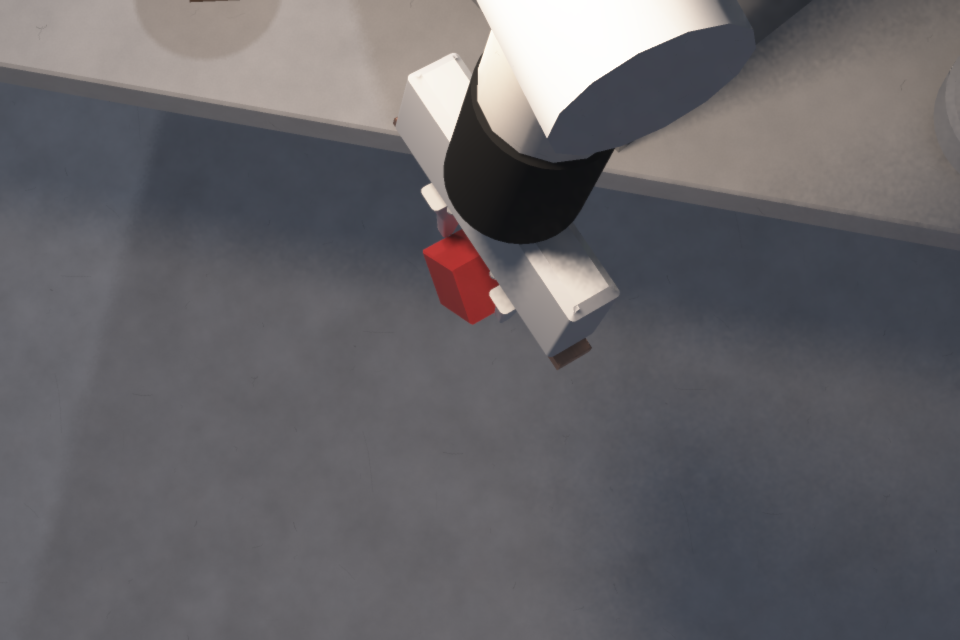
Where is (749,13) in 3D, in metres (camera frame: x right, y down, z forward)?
(0.148, -0.169, 0.905)

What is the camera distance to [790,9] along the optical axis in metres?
0.956

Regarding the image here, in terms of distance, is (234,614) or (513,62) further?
(234,614)

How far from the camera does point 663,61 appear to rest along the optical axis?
1.613 feet

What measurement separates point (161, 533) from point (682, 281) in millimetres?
564

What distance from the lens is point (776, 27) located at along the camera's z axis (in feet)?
3.173

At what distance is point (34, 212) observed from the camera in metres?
1.665

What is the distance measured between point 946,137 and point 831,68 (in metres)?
0.080

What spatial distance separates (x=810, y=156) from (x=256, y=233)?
0.821 metres

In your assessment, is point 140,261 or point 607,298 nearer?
point 607,298

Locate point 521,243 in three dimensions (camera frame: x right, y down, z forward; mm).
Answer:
(16, -30, 645)

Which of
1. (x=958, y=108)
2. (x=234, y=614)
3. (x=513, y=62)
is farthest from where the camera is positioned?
(x=234, y=614)

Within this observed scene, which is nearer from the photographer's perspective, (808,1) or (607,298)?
(607,298)

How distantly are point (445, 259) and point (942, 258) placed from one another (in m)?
1.012

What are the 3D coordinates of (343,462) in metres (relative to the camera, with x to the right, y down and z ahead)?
(-0.132, 0.138, 1.588)

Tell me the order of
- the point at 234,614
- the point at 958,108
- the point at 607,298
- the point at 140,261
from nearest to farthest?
the point at 607,298 < the point at 958,108 < the point at 234,614 < the point at 140,261

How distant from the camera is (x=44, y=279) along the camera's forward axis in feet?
5.398

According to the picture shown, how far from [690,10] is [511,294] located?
22.6 centimetres

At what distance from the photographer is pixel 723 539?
156.1 centimetres

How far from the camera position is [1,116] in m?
1.695

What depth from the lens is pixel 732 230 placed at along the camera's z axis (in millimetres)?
1646

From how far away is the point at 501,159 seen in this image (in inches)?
23.03

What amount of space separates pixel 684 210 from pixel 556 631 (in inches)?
17.25
